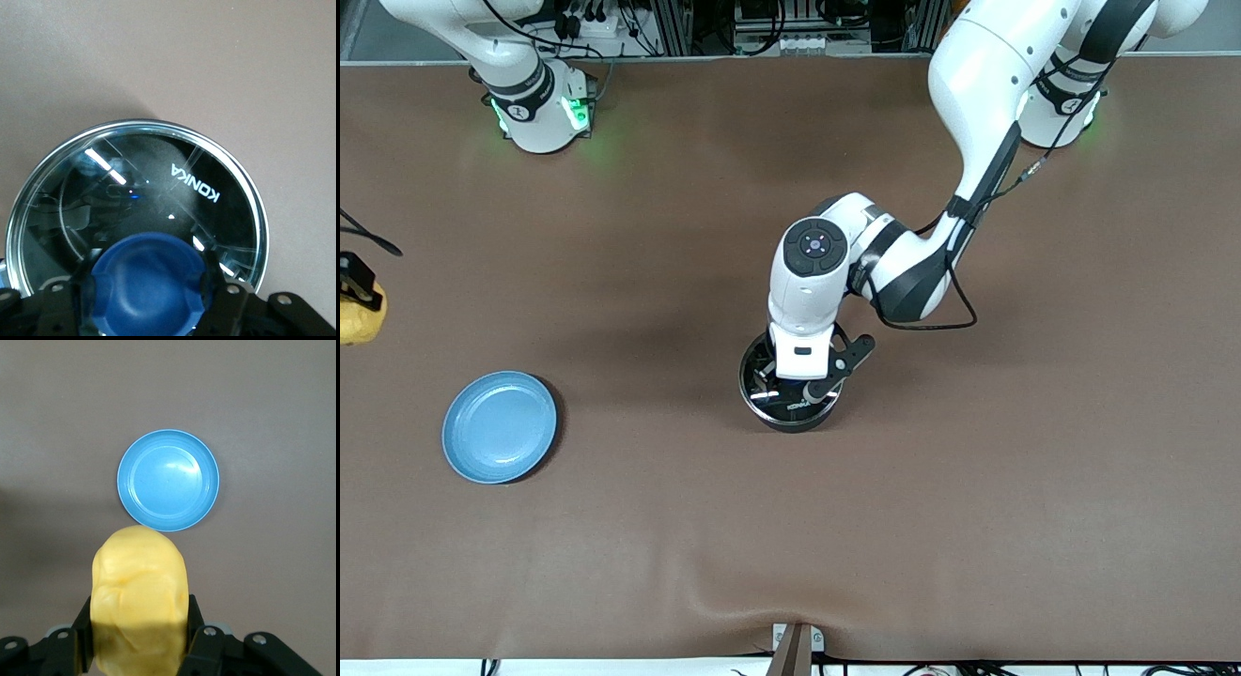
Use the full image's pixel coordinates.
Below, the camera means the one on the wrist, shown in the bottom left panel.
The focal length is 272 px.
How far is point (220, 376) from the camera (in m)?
0.522
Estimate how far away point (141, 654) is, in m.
0.120
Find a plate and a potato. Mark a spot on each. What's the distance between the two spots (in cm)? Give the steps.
Plate: pixel (168, 480), depth ≈ 54.4 cm
Potato: pixel (138, 600), depth ≈ 12.1 cm
Difference across the image ≈ 10.2 cm
Depth difference = 54.4 - 12.1 = 42.3 cm
Total distance = √(difference across the image² + depth difference²) = √(10.2² + 42.3²) = 43.5 cm
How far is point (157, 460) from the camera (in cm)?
54.0
